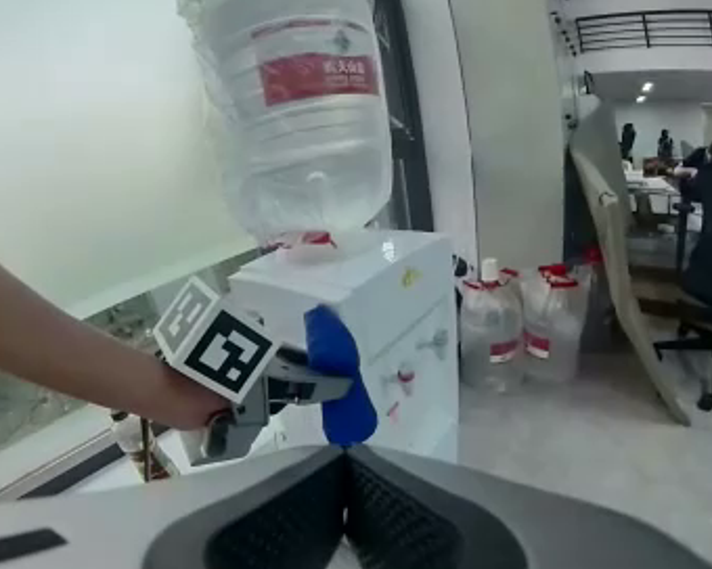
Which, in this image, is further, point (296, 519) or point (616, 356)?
point (616, 356)

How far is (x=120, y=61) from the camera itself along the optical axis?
64.7 centimetres

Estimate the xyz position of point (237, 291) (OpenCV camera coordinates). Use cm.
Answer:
(-20.4, 1.2, 52.6)

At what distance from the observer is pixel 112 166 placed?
69.7cm

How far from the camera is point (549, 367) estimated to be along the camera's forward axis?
3.908 ft

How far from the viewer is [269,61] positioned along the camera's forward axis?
0.330 metres

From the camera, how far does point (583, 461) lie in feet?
2.763

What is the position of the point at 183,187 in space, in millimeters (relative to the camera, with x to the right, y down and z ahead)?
(-511, -292, 853)

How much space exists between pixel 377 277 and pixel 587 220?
4.806 ft

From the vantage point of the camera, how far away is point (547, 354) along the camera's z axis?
3.842 feet

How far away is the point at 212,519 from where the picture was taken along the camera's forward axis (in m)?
0.058

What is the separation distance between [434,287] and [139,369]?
427mm

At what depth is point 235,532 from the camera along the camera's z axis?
58 mm

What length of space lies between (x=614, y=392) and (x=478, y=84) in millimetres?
1462

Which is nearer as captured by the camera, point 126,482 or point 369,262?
point 369,262

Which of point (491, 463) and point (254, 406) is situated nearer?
point (254, 406)

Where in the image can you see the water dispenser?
[396, 323]

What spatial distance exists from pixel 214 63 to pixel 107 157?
58.7cm
